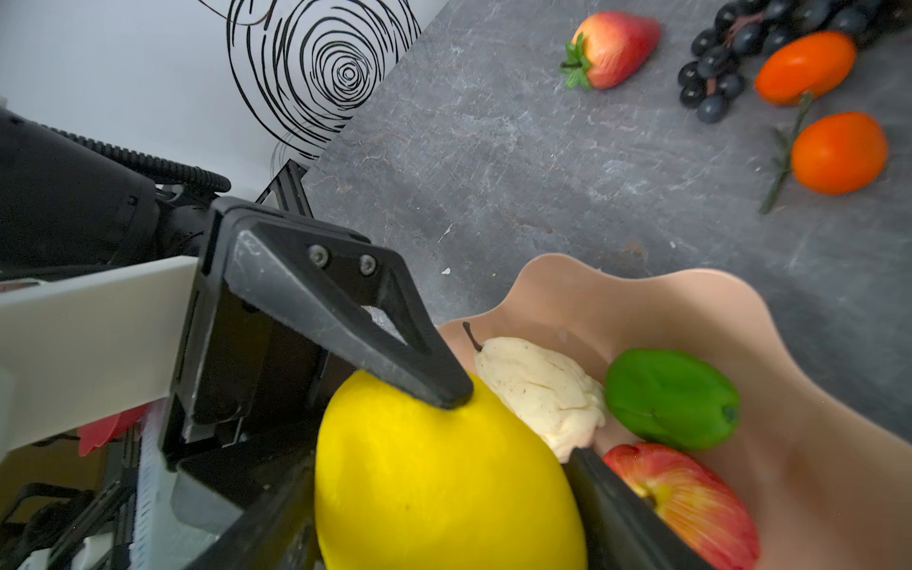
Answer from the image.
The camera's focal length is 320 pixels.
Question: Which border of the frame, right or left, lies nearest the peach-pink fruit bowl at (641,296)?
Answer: Right

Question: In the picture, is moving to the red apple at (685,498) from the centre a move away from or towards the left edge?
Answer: Away from

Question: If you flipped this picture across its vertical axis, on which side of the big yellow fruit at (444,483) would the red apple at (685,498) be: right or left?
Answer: Left

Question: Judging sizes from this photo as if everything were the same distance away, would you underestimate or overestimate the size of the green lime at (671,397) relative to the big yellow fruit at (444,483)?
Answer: Underestimate

